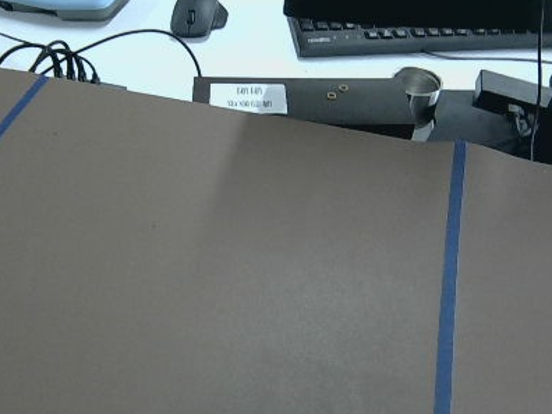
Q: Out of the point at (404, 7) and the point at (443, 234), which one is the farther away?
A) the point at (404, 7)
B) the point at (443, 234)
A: A
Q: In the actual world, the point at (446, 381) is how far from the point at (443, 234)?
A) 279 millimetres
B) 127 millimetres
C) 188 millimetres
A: B
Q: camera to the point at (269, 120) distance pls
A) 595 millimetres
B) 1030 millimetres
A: A
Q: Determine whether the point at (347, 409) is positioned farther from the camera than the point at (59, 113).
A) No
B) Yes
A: A
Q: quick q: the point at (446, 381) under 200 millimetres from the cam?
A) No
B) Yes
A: A
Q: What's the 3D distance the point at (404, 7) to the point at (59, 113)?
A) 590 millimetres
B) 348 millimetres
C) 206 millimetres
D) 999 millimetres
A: B
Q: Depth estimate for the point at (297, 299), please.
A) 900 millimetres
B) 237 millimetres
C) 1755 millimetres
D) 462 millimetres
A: D
